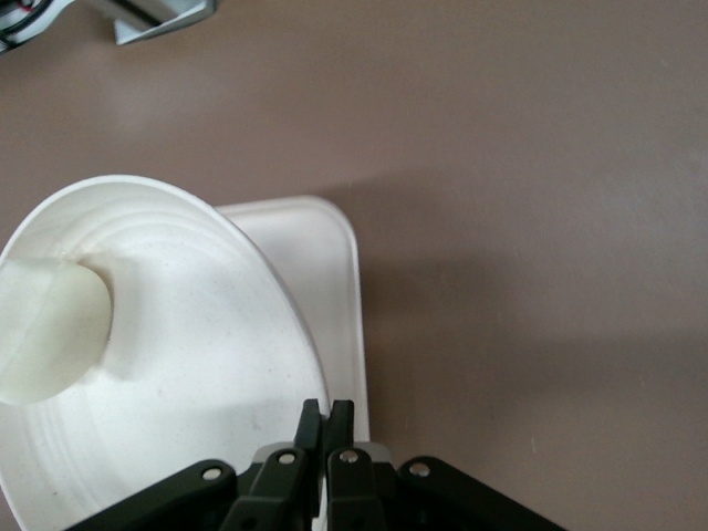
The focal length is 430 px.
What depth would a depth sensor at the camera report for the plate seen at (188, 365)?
19.0 cm.
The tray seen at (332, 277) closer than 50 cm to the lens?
Yes.
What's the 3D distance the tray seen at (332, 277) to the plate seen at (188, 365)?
9.6 cm.
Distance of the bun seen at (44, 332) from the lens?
18.6 cm.
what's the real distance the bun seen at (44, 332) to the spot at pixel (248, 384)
9.4 cm.
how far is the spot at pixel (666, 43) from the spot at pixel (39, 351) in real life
31.8 cm.
